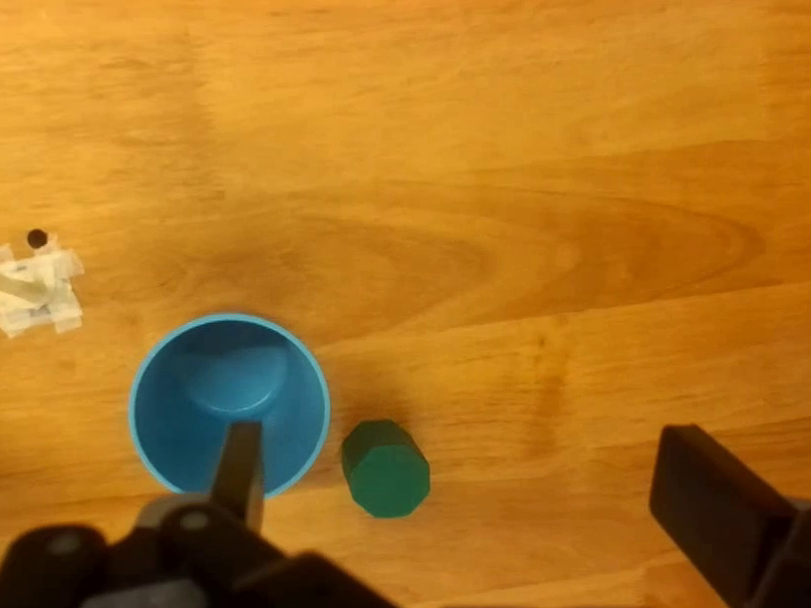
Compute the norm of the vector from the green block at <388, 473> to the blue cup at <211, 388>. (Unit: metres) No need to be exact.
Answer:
That's roughly 0.10 m.
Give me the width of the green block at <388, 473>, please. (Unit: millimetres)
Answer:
41 mm, roughly.
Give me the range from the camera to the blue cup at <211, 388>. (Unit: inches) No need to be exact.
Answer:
14 in from the camera.
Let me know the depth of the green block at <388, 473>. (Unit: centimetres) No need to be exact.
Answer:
34 cm, roughly.
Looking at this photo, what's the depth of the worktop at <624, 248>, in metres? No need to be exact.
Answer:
It's about 0.37 m away.
